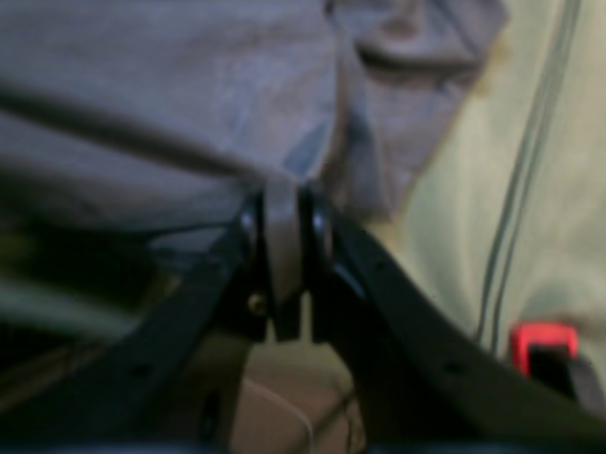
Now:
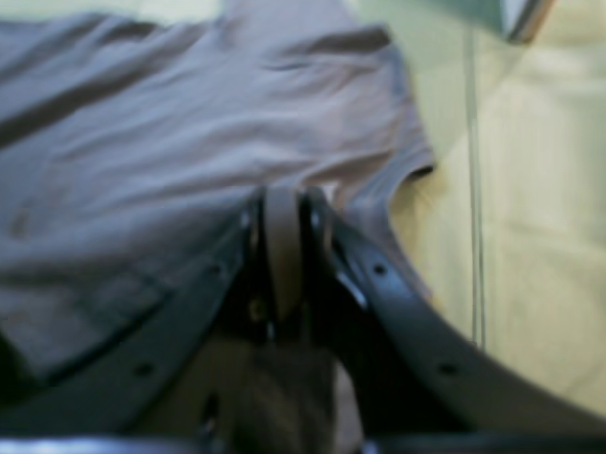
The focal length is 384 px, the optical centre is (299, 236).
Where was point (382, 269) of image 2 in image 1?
on the gripper
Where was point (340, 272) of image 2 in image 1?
on the gripper
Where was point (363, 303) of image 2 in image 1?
on the gripper
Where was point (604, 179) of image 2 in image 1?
out of view
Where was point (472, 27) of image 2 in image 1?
out of view
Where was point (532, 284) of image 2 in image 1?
out of view
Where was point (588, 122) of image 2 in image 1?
out of view
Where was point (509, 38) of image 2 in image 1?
out of view
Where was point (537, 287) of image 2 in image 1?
out of view
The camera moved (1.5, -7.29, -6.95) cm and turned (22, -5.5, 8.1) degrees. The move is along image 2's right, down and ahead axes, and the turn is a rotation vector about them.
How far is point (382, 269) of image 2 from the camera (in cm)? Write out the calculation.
Match in image 1: it moves with the camera, so can't triangulate
Depth ≈ 8.2 cm
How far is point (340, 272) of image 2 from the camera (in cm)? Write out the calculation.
Match in image 1: it moves with the camera, so can't triangulate
Depth ≈ 8.5 cm
